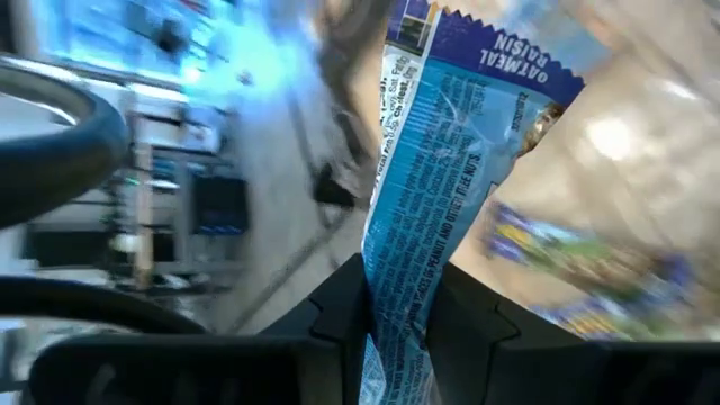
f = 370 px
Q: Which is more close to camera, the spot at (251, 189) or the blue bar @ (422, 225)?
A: blue bar @ (422, 225)
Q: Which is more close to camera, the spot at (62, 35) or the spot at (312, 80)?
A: spot at (312, 80)
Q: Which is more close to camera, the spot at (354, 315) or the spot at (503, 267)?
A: spot at (354, 315)
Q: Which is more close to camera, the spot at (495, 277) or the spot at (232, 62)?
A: spot at (495, 277)
